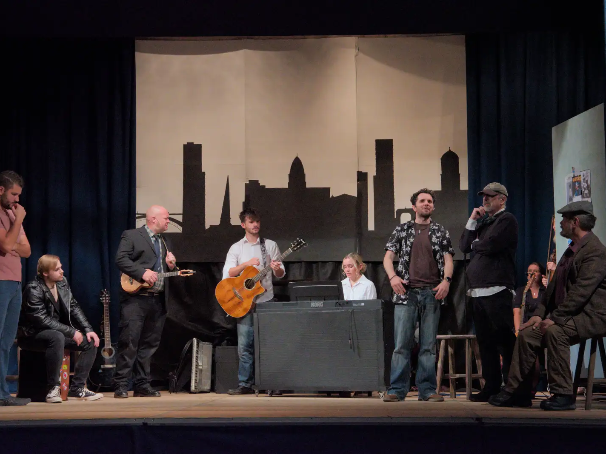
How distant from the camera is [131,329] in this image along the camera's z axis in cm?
622

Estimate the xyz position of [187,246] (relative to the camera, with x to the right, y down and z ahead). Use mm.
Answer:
(-1171, 200, 7268)

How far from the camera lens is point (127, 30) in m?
5.73

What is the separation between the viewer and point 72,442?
140 inches

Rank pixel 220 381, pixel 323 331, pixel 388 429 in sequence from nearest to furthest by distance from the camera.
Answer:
pixel 388 429 → pixel 323 331 → pixel 220 381

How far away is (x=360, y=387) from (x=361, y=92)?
325 centimetres

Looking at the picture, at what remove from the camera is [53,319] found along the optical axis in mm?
5744

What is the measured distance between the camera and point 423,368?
519 centimetres

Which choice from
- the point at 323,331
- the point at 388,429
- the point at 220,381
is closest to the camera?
the point at 388,429

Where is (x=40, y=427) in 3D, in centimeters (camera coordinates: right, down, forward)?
(-130, 99, 354)

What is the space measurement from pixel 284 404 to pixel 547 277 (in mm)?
3215

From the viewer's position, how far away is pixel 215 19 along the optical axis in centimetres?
562

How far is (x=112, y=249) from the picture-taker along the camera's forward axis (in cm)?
736

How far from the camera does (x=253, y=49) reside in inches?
294

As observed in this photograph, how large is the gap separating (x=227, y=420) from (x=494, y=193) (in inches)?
103

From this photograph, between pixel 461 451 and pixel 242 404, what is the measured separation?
1914 mm

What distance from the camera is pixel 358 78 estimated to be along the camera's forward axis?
7365mm

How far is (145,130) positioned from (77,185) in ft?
2.97

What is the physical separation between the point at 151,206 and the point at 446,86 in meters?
3.19

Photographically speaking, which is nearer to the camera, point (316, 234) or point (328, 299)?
point (328, 299)

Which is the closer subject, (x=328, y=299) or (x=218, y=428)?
(x=218, y=428)

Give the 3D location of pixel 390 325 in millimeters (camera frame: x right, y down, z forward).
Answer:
(669, 754, 5511)

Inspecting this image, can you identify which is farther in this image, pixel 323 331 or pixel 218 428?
pixel 323 331
